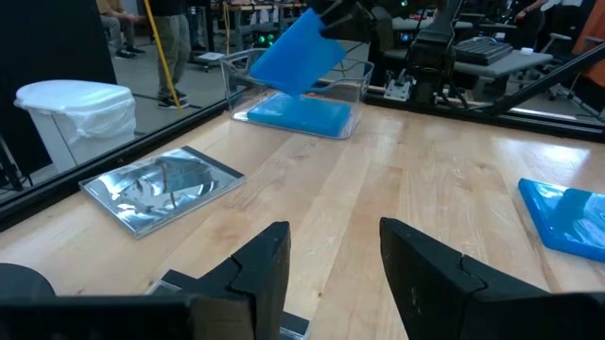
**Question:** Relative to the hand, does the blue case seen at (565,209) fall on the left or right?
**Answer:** right

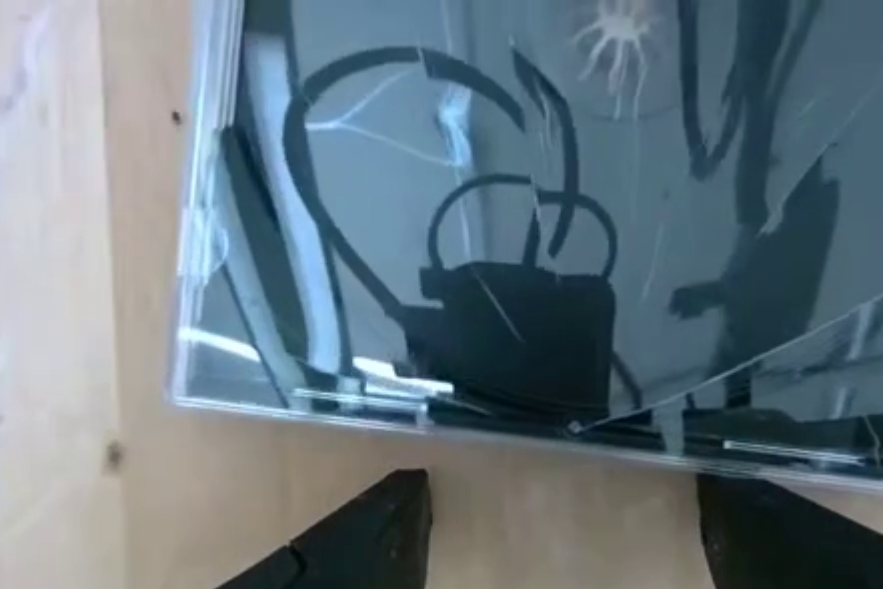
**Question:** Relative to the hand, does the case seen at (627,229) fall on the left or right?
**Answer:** right

